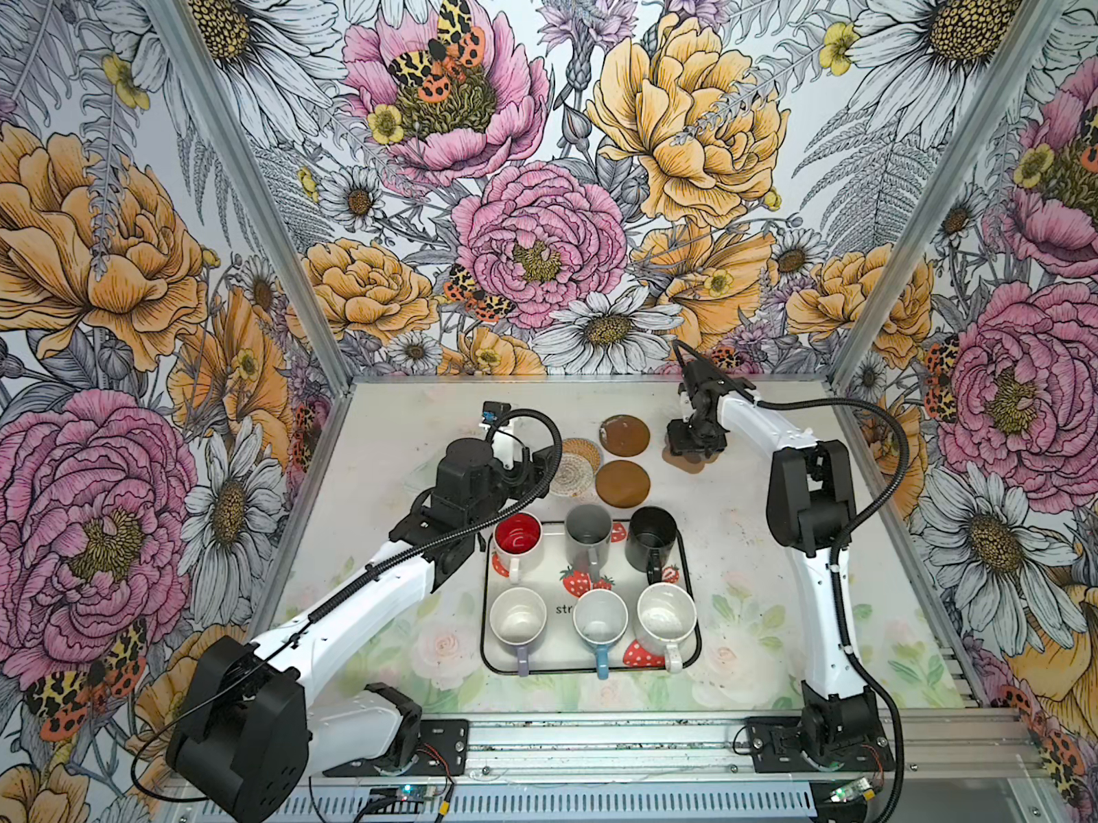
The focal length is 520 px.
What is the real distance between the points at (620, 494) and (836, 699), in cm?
49.3
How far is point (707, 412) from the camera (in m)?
0.868
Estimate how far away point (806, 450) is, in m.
0.671
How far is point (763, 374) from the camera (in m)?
1.298
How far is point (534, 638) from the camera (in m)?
0.768
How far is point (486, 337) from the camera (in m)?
1.201
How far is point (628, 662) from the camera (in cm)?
82.5
